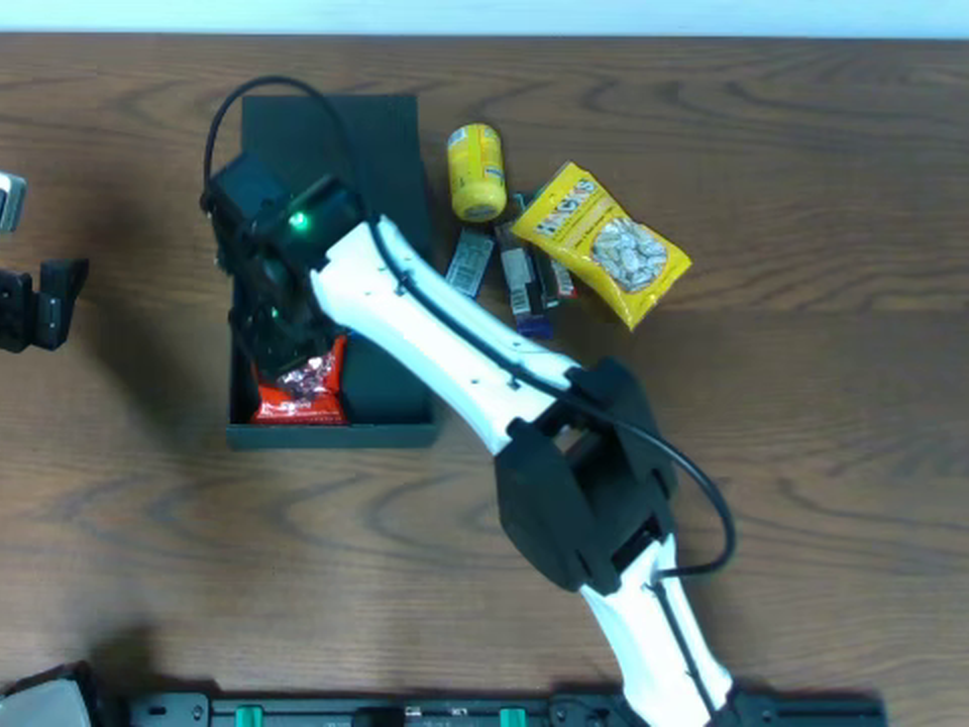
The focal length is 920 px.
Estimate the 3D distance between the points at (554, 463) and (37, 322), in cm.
41.1
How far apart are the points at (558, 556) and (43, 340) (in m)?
0.417
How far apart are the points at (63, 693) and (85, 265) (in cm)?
32.5
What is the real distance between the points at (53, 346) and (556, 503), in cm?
40.6
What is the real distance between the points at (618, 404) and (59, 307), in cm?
41.0
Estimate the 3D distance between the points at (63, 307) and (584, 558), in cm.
41.3
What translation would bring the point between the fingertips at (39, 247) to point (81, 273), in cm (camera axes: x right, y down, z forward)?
4.0, 2.3, -1.6
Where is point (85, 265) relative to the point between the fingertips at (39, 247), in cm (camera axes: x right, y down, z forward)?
4.3, 1.7, -1.7
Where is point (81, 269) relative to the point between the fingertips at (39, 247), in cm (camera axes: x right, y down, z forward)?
4.3, 2.1, -2.6
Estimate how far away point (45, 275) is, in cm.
68.0
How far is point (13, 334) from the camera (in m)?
0.681
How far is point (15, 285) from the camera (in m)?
0.658
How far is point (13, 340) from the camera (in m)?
0.684
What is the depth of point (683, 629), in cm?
61.2
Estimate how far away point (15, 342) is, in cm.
68.4
